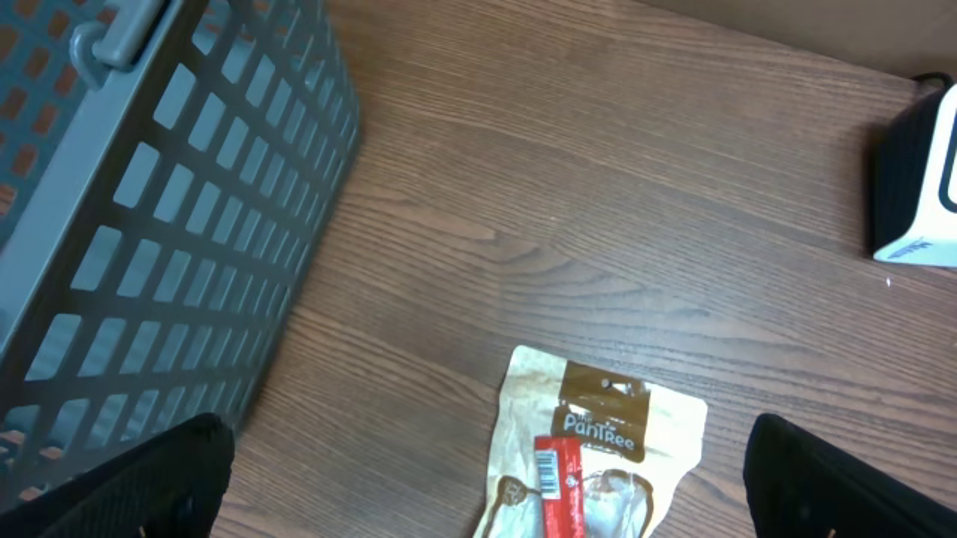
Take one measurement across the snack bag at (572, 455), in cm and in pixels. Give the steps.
Physical size ≈ 14.5 cm
Opposite edges: (492, 440), (683, 476)
Size in pixels = √((683 − 492)² + (476 − 440)²) = 194 px
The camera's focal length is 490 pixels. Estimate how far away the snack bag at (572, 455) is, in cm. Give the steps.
Depth = focal length × physical size ÷ size in pixels = 490 × 14.5 ÷ 194 = 36.6 cm
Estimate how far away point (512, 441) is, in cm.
37.2
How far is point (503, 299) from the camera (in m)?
0.408
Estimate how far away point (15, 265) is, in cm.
14.7
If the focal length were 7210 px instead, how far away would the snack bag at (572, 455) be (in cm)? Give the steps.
Depth = focal length × physical size ÷ size in pixels = 7210 × 14.5 ÷ 194 = 538.9 cm
